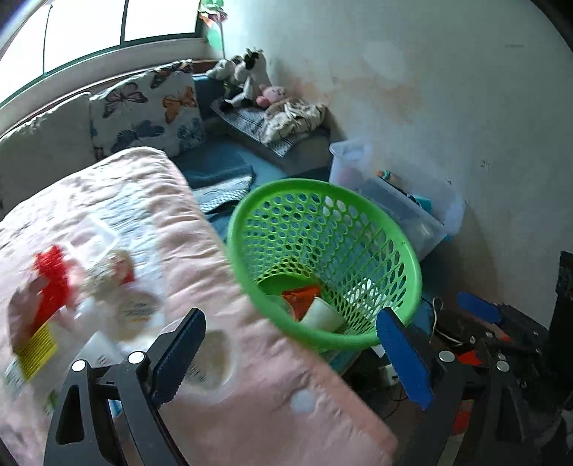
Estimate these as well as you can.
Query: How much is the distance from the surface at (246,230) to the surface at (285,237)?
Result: approximately 12.5 cm
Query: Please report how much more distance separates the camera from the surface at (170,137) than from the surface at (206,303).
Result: approximately 72.0 cm
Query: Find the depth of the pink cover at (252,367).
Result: approximately 17.0 cm
